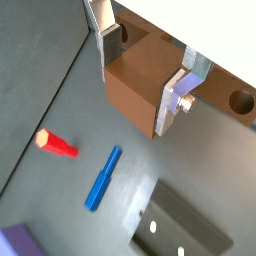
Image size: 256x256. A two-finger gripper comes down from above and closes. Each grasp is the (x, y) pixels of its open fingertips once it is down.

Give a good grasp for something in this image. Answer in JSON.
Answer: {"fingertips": [[49, 159], [59, 127]]}

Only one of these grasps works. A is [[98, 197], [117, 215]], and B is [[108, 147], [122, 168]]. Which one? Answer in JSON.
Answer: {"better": "B", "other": "finger_hits_object"}

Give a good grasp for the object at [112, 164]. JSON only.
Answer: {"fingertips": [[96, 169], [114, 186]]}

